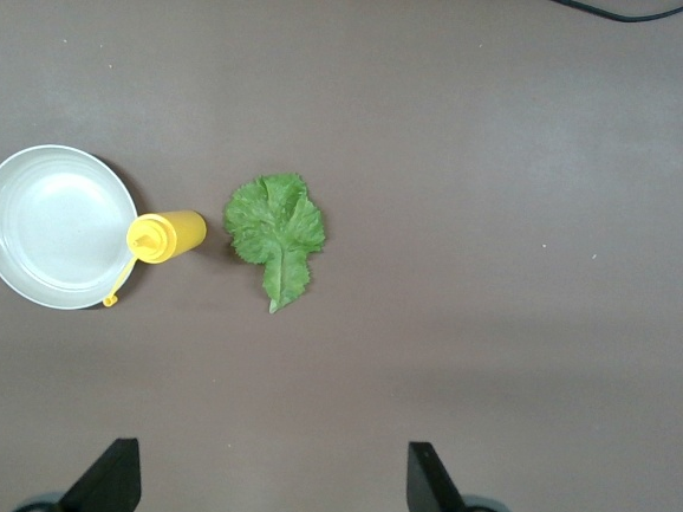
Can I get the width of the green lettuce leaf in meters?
0.110
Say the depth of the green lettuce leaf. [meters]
0.552
